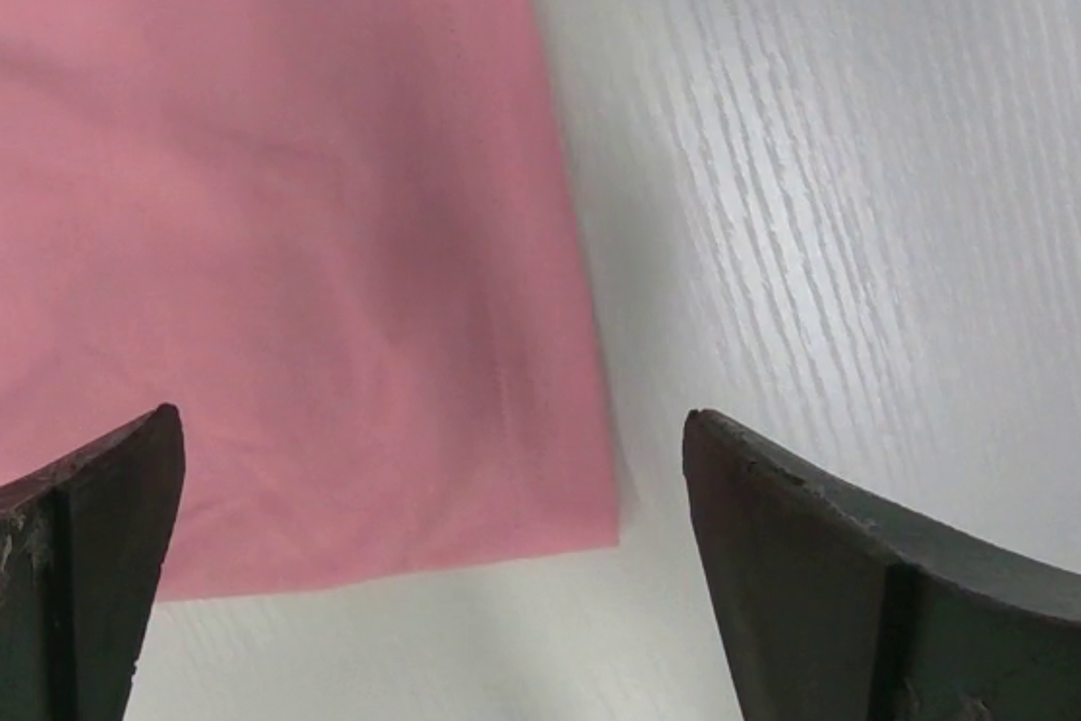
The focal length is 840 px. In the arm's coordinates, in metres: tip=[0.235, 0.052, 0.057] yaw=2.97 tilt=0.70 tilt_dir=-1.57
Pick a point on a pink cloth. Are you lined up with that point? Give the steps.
Pink cloth: pixel (95, 145)
Spot straight below the gripper: (461, 365)
Offset right in the image ≈ -0.085 m
Offset up in the image ≈ 0.049 m
Image right, in the arm's axes = (cos(yaw), sin(yaw)) = (cos(2.97), sin(2.97)) = (-0.985, 0.171)
Image up, in the arm's axes = (-sin(yaw), cos(yaw)) = (-0.171, -0.985)
Move = offset right × image right + offset up × image up = -0.085 × (-0.985, 0.171) + 0.049 × (-0.171, -0.985) = (0.075, -0.063) m
Target = tip + move = (0.235, 0.052) + (0.075, -0.063) = (0.310, -0.011) m
Distance to move = √(0.075² + (-0.063)²) = 0.098 m
Lined up (within 0.02 m)? 0.098 ≥ 0.02, so no
